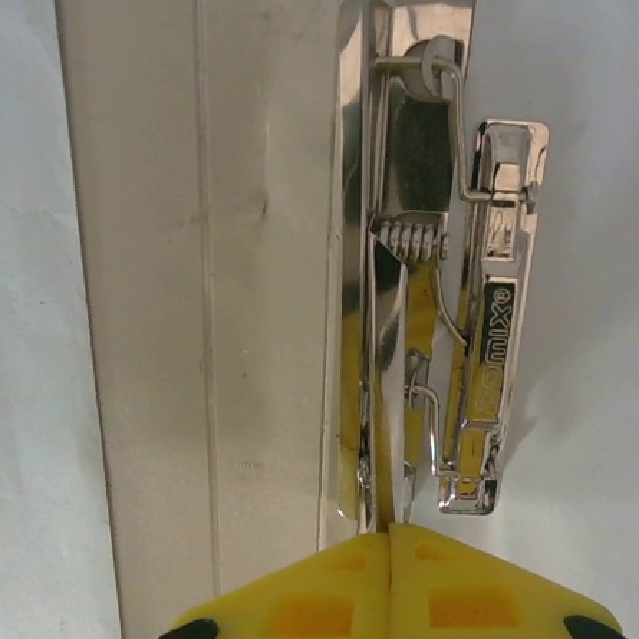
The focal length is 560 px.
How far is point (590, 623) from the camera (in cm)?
6.2
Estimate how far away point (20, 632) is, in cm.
11.0
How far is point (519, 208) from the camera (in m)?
0.084
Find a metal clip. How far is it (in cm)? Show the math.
Location: (402, 158)
Opposite edges: (340, 263), (528, 268)
Size in pixels = √((528 - 340)² + (268 - 263)²) = 188 px
Actual size ≈ 2.9 cm
Distance = focal length · actual size / size in pixels = 560 · 2.9 / 188 = 8.6 cm
